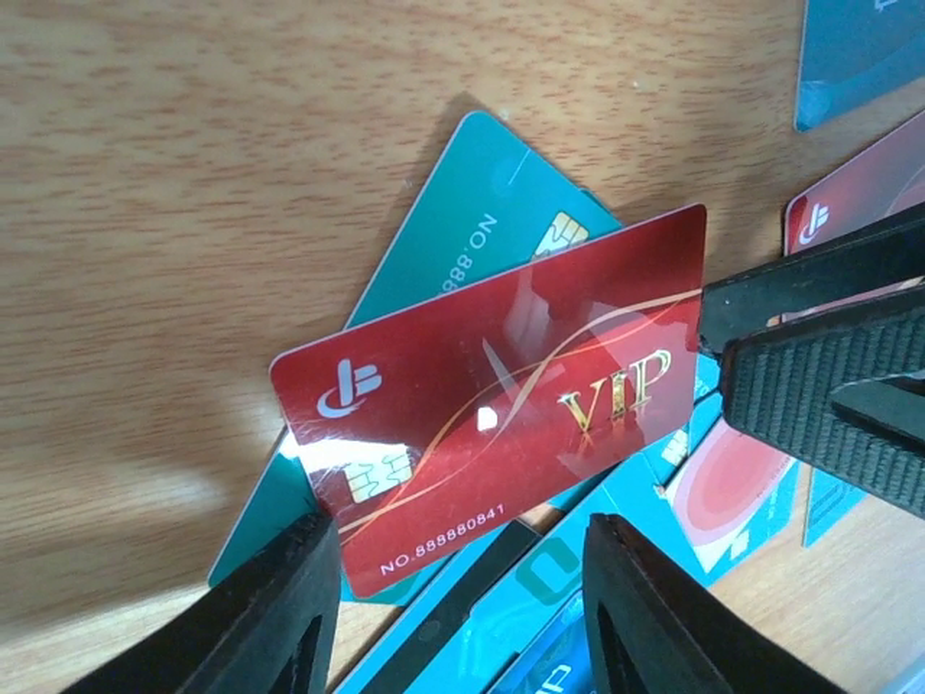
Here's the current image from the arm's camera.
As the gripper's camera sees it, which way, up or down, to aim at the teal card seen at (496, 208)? up
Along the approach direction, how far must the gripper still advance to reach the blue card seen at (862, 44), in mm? 65 mm
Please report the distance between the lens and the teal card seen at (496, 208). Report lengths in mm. 89 mm
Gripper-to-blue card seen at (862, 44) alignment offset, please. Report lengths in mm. right by 84 mm, up by 77 mm
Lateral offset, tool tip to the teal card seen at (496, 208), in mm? right by 5 mm
